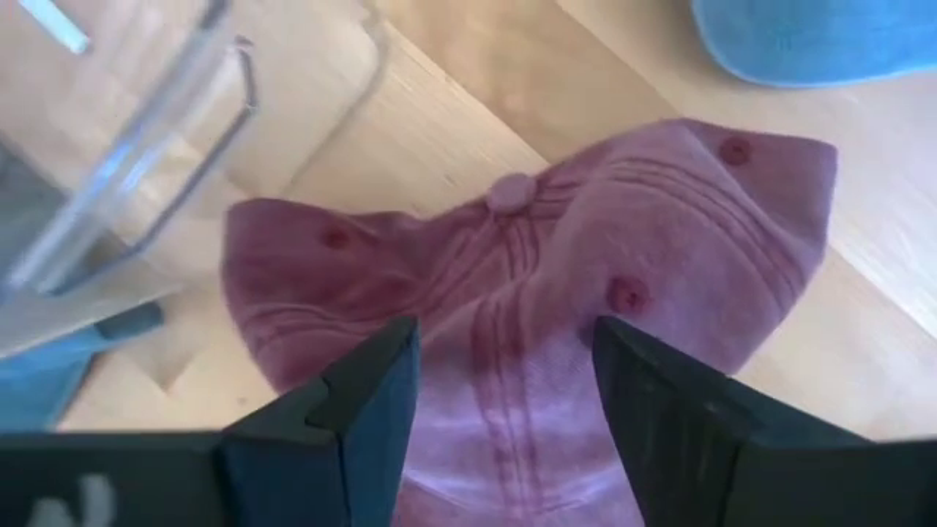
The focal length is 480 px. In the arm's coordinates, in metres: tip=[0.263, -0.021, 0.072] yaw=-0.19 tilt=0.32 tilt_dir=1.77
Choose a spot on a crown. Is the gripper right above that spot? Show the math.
Crown: pixel (504, 316)
Going straight down, the gripper lands at: (514, 331)
Offset right in the picture: about -0.003 m
Offset up in the picture: about 0.004 m
Picture right, in the arm's axes = (cos(yaw), sin(yaw)) = (cos(-0.19), sin(-0.19)) = (0.982, -0.189)
Picture up, in the arm's axes = (-sin(yaw), cos(yaw)) = (0.189, 0.982)
Move = offset right * picture right + offset up * picture up = -0.003 * (0.982, -0.189) + 0.004 * (0.189, 0.982) = (-0.002, 0.004) m
Target = tip + move = (0.263, -0.021) + (-0.002, 0.004) = (0.261, -0.017) m
Distance to move = sqrt((-0.002)^2 + 0.004^2) = 0.004 m
Lined up (within 0.02 m)? 0.004 < 0.02, so yes
